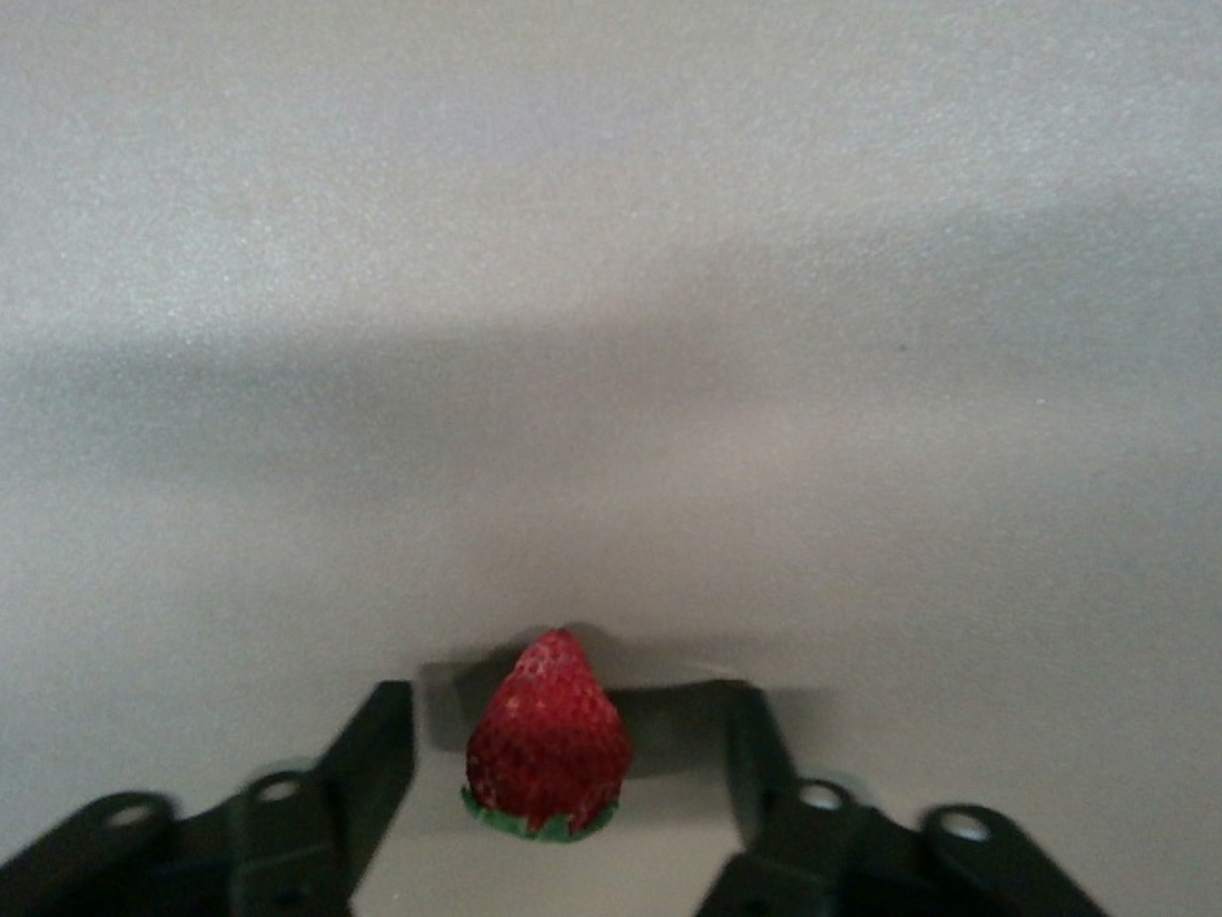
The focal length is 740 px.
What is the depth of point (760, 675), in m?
0.149
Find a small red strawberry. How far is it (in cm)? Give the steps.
Position in the image: (548, 749)
Endpoints: (511, 832), (594, 677)
Size in the image = sqrt((594 - 511)^2 + (832 - 677)^2) = 176 px
Real size: about 3.1 cm
Distance = focal length * real size / size in the image = 740 * 3.1 / 176 = 13.0 cm
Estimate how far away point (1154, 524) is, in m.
0.136
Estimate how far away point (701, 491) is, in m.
0.141
